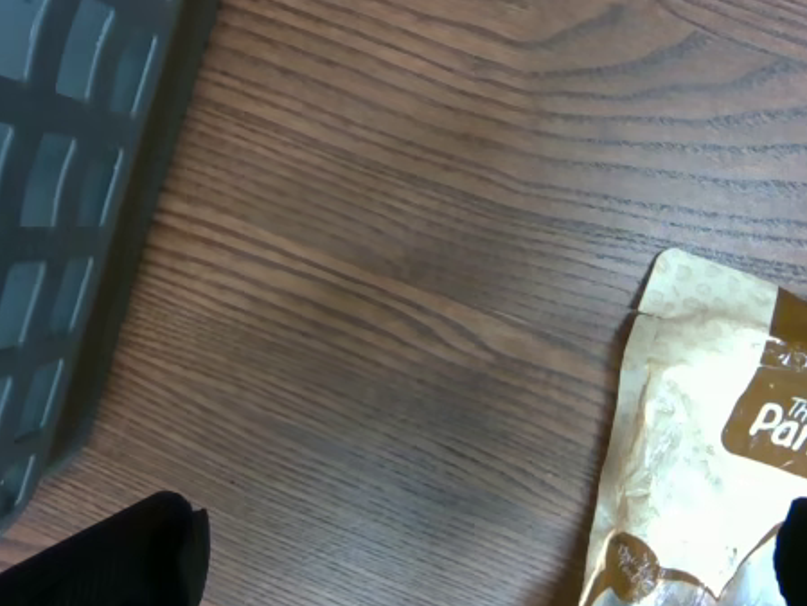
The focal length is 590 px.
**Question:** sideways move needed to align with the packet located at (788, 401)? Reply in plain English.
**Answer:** I need to move sideways to line up with the packet located at (788, 401), and the move is 11.0 centimetres to the right.

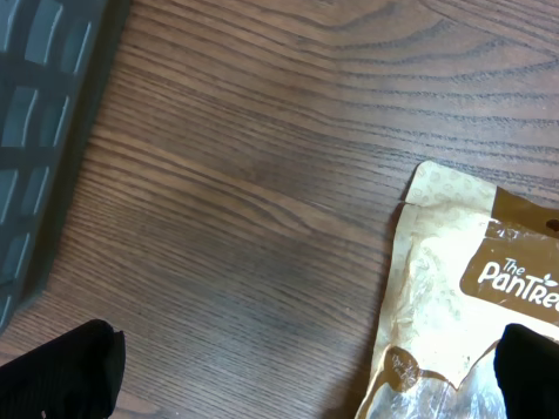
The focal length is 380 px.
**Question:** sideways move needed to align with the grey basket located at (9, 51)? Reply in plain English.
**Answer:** I need to move sideways to line up with the grey basket located at (9, 51), and the move is 10.9 centimetres to the left.

